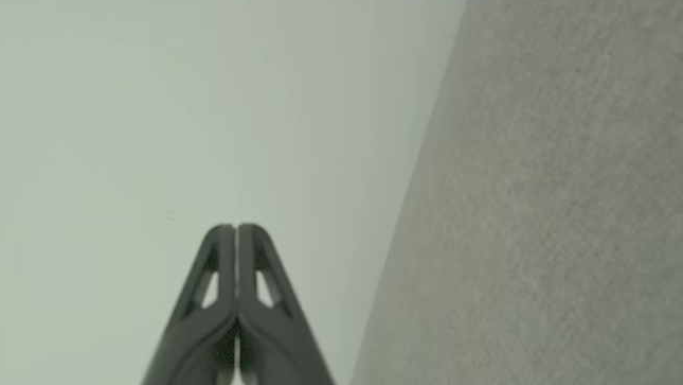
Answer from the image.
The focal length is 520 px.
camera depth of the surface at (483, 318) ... 0.301 meters
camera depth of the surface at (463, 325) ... 0.323 meters
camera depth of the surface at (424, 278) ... 0.392 meters
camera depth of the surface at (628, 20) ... 0.217 meters
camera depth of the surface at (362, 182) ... 0.694 meters
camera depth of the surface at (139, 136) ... 0.617 meters
